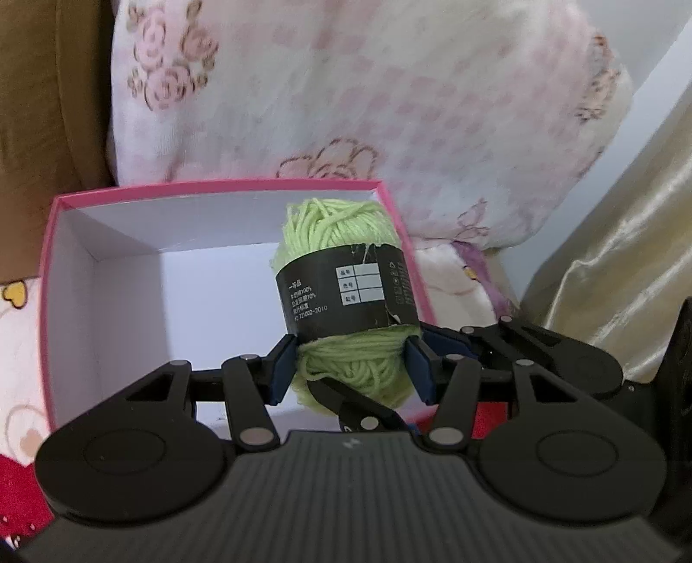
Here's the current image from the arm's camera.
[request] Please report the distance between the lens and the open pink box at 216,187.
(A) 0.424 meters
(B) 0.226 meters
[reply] B
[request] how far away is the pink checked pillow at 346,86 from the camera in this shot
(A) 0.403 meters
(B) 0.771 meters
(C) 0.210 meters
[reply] C
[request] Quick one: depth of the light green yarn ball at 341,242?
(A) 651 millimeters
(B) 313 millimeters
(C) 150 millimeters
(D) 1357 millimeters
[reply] C
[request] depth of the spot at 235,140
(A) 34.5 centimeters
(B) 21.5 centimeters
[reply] B
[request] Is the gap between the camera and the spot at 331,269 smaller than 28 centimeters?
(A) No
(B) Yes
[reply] B
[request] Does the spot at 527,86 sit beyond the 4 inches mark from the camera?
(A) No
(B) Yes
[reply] B
